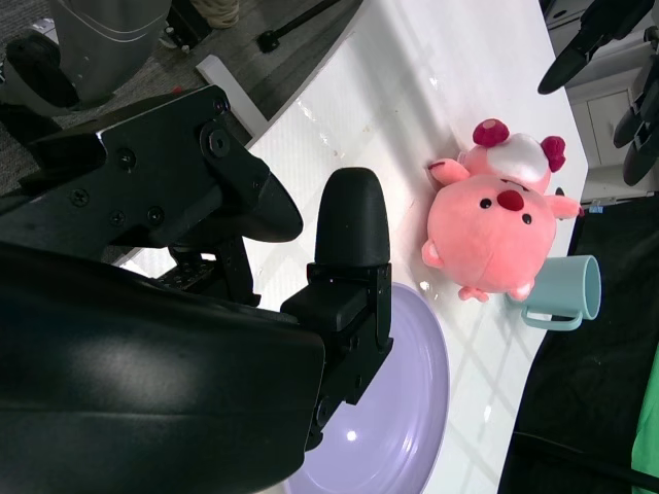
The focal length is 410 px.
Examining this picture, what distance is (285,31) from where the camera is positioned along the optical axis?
117.1 cm

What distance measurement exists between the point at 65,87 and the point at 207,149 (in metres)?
0.534

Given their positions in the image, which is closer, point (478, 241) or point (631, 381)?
point (478, 241)

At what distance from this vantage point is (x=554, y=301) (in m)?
0.535

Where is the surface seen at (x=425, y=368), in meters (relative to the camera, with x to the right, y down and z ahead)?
(0.096, 0.123, 0.418)

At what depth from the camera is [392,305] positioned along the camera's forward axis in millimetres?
371

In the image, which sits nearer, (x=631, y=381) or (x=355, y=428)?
(x=355, y=428)

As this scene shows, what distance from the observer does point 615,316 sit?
1055mm

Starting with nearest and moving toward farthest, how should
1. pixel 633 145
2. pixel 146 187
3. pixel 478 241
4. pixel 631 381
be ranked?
pixel 146 187 → pixel 633 145 → pixel 478 241 → pixel 631 381

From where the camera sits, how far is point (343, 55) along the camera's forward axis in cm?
35.8

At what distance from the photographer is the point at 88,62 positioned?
0.431 m

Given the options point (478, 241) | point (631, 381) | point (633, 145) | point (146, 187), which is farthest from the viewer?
point (631, 381)

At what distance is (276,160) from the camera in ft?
0.990

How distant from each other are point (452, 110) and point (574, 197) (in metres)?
0.499

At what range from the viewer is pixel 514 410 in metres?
0.585

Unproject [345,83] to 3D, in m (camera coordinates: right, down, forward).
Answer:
(0.012, -0.147, 0.358)

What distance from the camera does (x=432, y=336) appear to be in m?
0.409

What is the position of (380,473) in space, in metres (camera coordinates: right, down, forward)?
(0.043, 0.201, 0.362)

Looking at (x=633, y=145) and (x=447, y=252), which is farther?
(x=447, y=252)

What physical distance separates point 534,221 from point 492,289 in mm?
76

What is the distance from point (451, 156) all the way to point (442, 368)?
9.62 inches

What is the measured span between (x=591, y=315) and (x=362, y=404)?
36.7cm

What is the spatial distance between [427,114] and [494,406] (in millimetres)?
389
